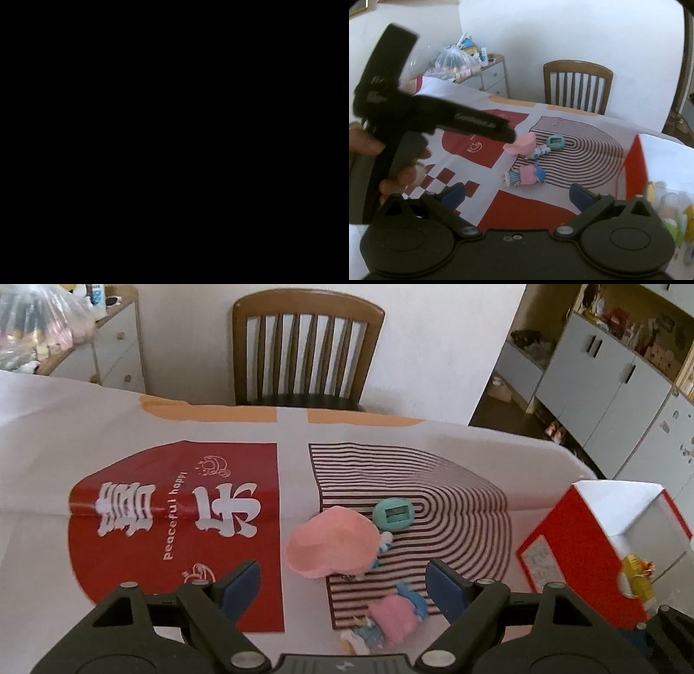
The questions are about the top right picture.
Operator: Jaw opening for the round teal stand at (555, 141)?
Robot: ~40mm.
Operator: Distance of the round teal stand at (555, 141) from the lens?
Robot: ~329mm.
